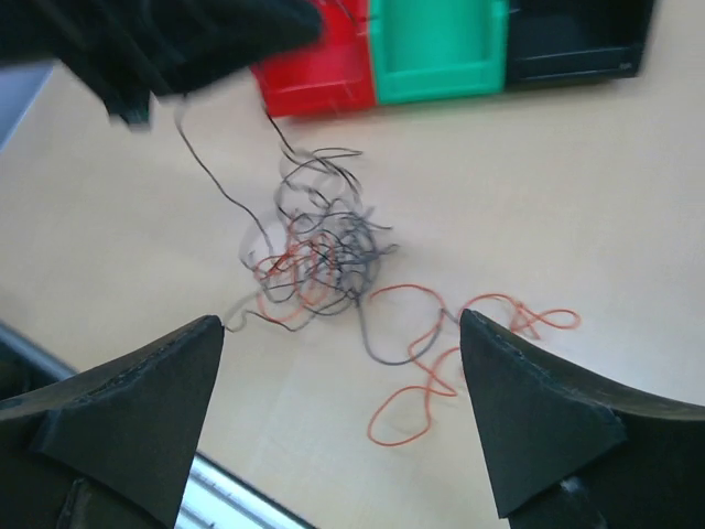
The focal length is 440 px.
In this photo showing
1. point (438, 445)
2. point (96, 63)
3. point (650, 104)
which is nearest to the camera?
point (96, 63)

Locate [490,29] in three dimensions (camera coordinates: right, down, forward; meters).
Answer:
(0.125, -0.219, 0.397)

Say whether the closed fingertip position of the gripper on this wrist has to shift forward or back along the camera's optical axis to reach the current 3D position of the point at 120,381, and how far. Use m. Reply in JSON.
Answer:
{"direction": "back", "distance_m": 0.062}

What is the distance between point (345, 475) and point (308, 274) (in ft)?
0.612

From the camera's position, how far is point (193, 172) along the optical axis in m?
0.495

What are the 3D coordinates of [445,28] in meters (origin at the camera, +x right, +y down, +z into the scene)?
(0.100, -0.262, 0.472)

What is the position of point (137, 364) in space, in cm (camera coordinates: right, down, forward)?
(-4.9, 2.2, 9.7)

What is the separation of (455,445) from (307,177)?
0.296 metres

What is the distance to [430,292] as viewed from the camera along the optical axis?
0.404 metres

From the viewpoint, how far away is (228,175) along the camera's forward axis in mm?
484

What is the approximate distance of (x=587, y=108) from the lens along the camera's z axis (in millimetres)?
418

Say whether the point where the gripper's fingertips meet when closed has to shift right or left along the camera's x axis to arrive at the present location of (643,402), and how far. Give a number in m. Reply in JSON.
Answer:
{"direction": "right", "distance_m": 0.053}

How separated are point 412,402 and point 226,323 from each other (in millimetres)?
199

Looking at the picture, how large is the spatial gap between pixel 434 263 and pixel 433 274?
0.035ft

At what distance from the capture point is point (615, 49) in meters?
0.381

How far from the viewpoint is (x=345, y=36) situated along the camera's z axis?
49.6 cm

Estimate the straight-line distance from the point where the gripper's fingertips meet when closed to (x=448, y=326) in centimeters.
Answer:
26.2

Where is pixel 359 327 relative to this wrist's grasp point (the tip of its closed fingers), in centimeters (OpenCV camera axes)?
(1.0, 3.7, 26.0)

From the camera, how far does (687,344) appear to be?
0.349 meters

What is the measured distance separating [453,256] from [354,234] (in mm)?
99

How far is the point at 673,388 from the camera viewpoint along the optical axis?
34.3 cm

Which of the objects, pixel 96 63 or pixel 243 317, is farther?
pixel 243 317

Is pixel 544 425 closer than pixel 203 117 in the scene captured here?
Yes

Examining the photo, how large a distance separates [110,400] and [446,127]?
42.4 cm

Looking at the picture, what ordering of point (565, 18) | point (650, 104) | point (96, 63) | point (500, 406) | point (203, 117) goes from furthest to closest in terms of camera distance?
point (203, 117) > point (565, 18) > point (650, 104) > point (96, 63) > point (500, 406)

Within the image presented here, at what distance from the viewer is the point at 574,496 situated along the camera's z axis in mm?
73

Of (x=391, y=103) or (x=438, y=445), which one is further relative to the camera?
(x=391, y=103)
